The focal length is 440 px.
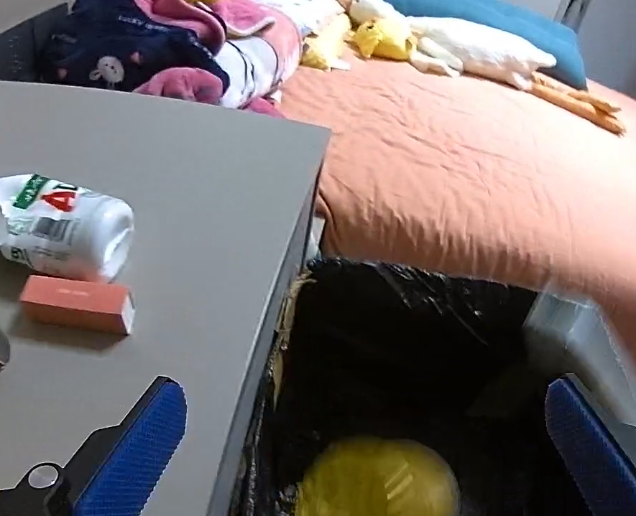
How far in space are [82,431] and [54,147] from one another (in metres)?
0.256

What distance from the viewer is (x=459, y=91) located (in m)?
1.244

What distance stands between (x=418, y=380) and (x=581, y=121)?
1.292 m

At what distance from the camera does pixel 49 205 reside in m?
0.235

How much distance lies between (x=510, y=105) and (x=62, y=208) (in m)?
1.350

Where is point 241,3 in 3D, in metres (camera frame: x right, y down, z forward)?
(-0.168, -0.511, 0.785)

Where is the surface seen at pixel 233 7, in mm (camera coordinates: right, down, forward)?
(-179, -495, 773)

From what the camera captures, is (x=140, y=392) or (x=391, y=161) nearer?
(x=140, y=392)

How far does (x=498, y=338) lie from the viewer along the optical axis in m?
0.421

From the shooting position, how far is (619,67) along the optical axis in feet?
10.197

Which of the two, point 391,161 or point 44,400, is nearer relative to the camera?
point 44,400

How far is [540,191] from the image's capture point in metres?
0.933

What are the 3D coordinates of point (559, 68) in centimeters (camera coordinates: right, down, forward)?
(95.3, -78.3, 148.8)

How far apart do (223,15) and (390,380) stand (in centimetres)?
68.4

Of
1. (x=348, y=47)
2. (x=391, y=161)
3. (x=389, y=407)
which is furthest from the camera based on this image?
(x=348, y=47)

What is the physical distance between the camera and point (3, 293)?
0.729 ft

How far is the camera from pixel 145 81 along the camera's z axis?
52.6 centimetres

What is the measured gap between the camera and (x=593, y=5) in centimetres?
290.8

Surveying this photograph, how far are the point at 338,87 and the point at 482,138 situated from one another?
0.398 meters

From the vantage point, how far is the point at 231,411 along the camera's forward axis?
0.665ft

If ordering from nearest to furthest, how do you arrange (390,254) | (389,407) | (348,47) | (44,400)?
(44,400) < (389,407) < (390,254) < (348,47)

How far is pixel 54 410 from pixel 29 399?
0.017 m

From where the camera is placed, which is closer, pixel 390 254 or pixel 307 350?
pixel 307 350
